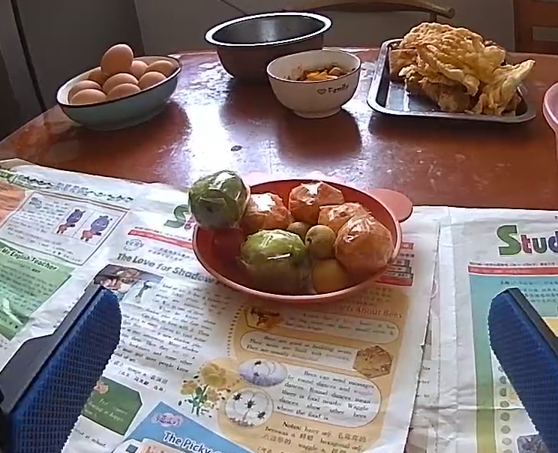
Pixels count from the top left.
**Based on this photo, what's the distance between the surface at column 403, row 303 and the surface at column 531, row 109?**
roughly 12.9in

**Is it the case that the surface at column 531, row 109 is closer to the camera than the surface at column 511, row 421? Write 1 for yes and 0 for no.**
0

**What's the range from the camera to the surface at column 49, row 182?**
roughly 18.9in

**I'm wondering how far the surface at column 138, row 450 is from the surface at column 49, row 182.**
roughly 13.7in

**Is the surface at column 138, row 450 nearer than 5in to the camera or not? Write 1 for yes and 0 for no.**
0

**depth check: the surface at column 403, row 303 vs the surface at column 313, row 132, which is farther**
the surface at column 313, row 132

